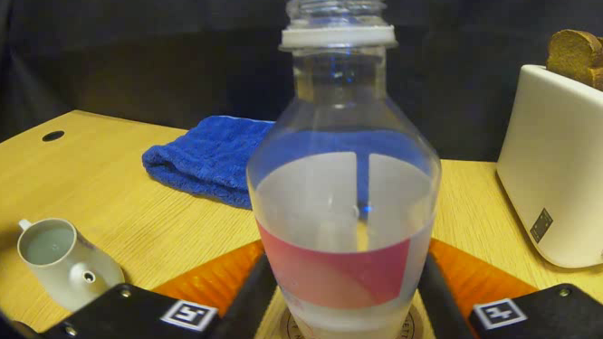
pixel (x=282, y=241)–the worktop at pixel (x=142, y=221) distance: 0.231 meters
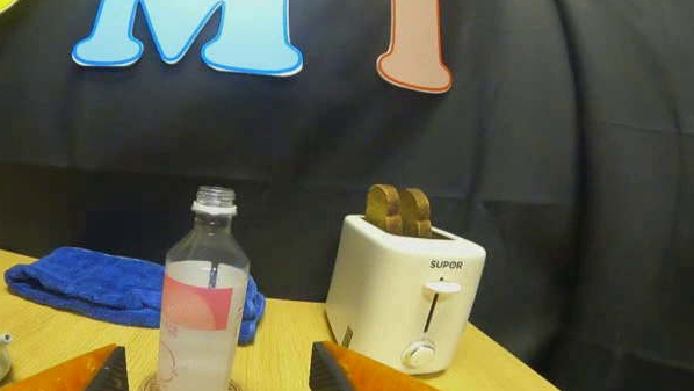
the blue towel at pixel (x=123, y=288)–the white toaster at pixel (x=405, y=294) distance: 0.321 meters
